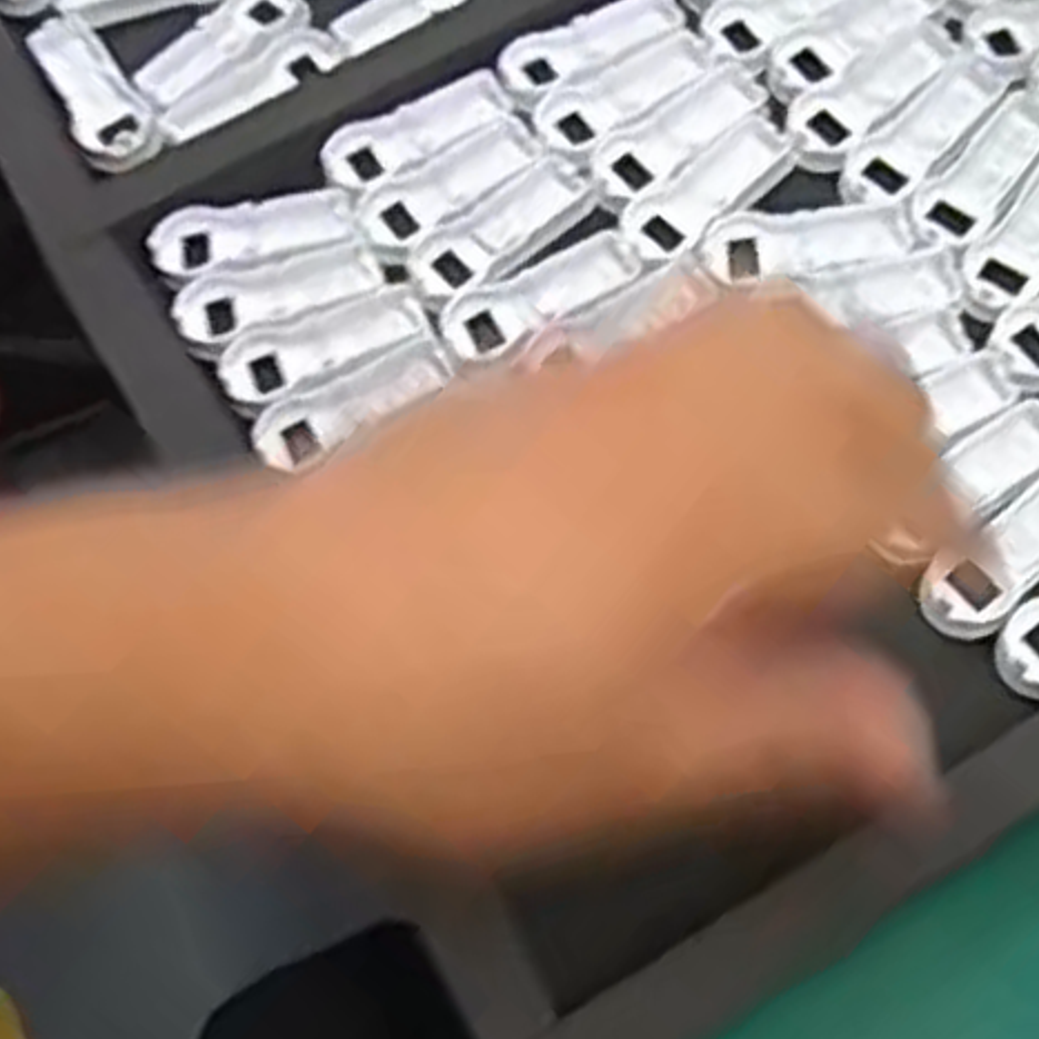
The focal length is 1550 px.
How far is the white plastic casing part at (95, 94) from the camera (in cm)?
46.1
